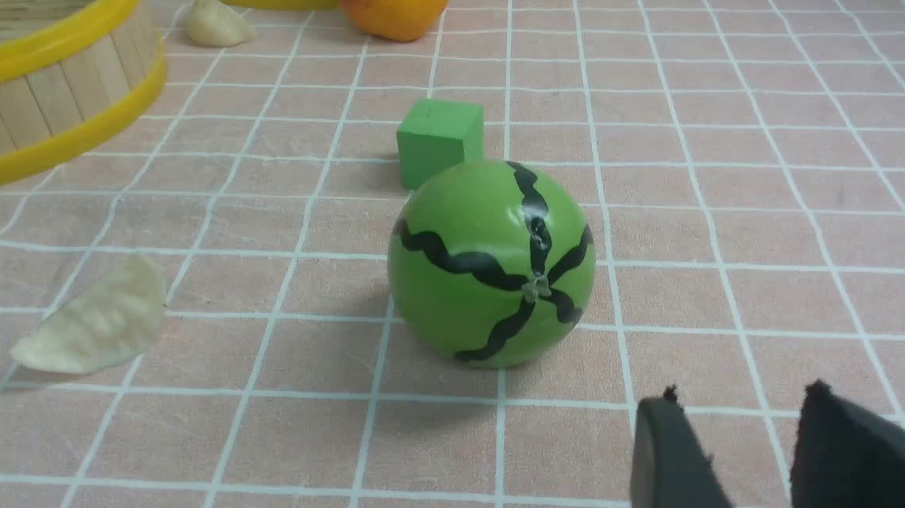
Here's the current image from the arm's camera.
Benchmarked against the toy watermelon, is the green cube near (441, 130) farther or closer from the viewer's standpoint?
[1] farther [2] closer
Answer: 1
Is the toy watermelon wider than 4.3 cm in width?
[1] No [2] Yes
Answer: 2
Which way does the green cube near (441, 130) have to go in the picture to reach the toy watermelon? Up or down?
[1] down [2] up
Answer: 1
